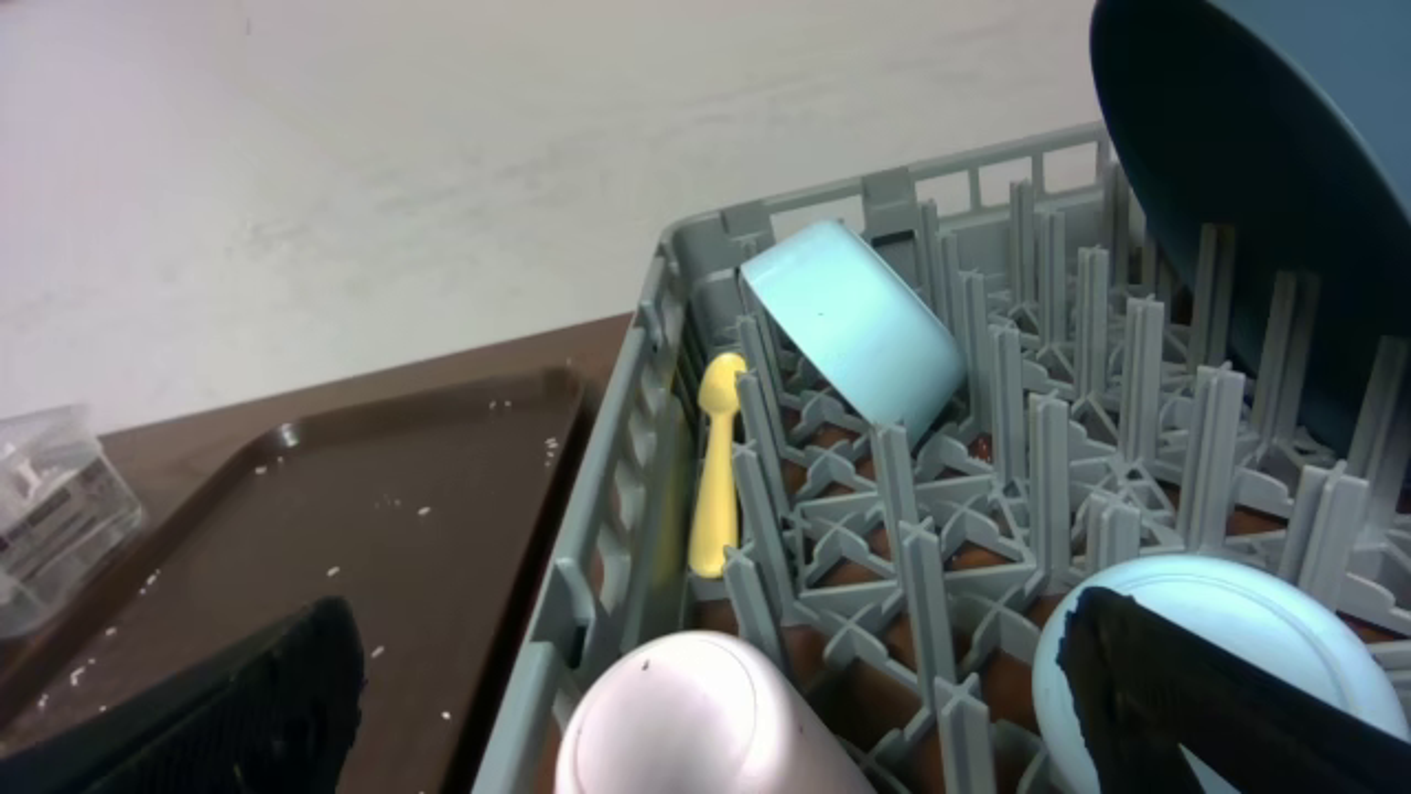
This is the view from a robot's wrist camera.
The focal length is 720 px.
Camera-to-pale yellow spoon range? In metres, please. 0.330
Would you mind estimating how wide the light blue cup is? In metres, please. 0.052
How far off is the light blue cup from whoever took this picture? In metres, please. 0.302
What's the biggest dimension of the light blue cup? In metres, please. 0.105
